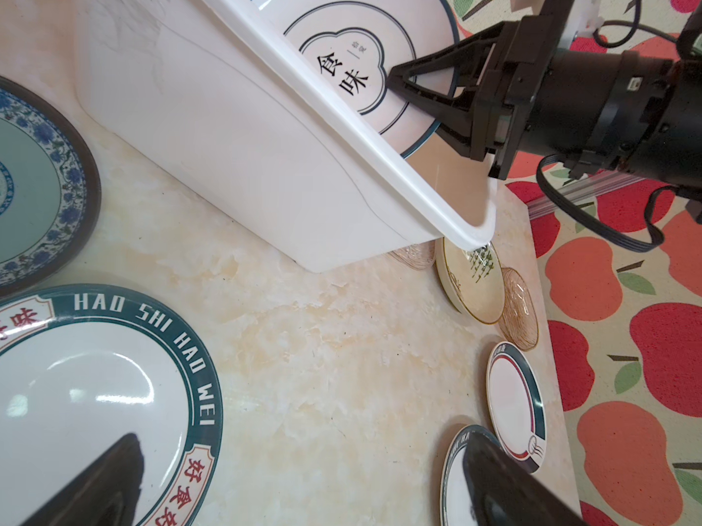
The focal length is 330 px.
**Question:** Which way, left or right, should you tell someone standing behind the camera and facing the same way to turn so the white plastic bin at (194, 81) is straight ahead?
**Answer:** left

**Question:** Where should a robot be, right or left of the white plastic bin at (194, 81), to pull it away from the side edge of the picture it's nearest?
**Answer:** right

